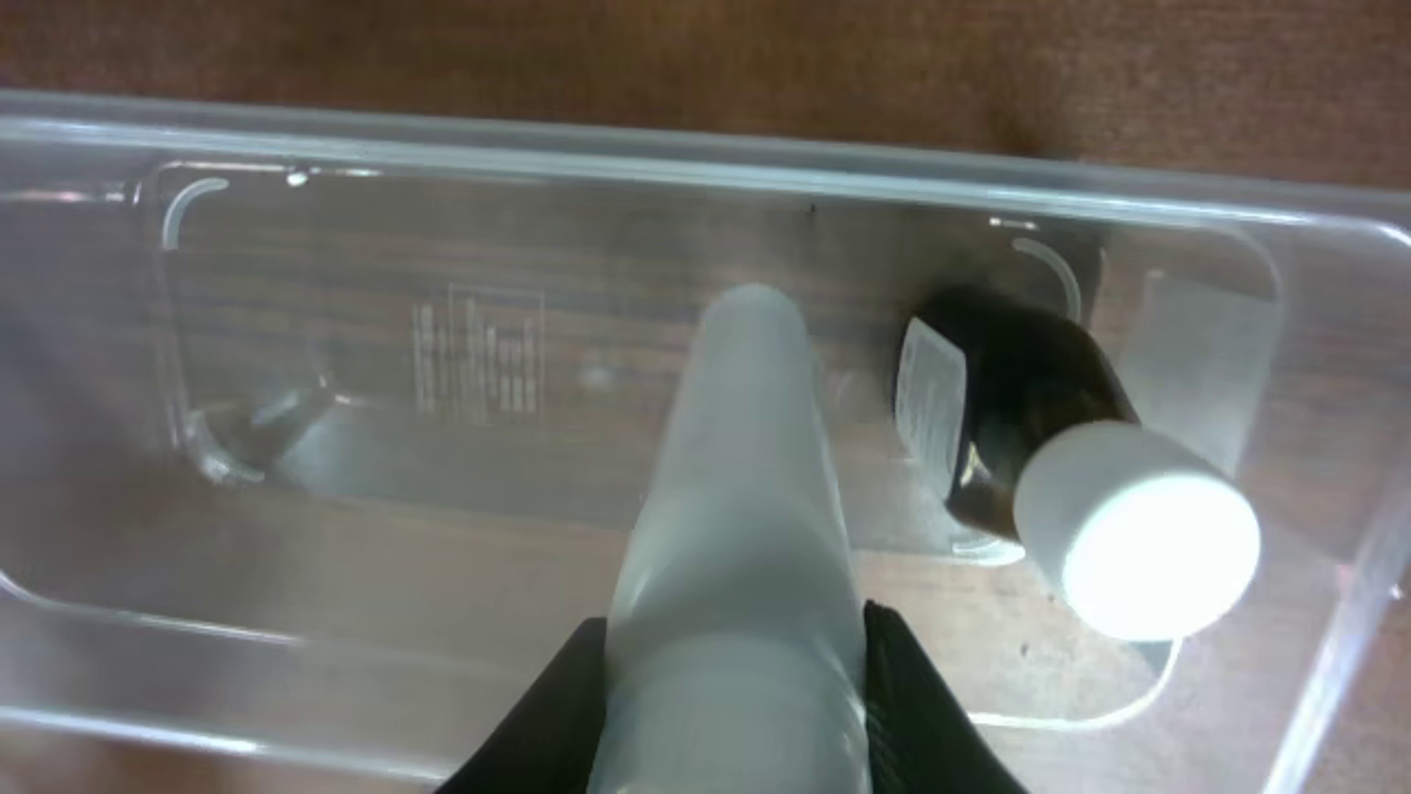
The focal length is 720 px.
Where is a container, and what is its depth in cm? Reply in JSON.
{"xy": [349, 312], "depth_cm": 22.9}
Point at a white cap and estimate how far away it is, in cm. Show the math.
Location: (1134, 519)
Opposite edges: (1065, 599), (1202, 462)
Apparent span = √((1202 − 1065)² + (599 − 462)²) = 194 px
Actual span ≈ 2.9 cm
Distance from the camera = focal length × actual span ÷ apparent span = 720 × 2.9 ÷ 194 = 10.8 cm
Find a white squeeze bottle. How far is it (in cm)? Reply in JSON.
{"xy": [737, 640], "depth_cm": 7.9}
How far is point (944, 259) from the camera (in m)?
0.209
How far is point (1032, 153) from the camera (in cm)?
19.9
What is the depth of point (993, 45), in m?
0.192
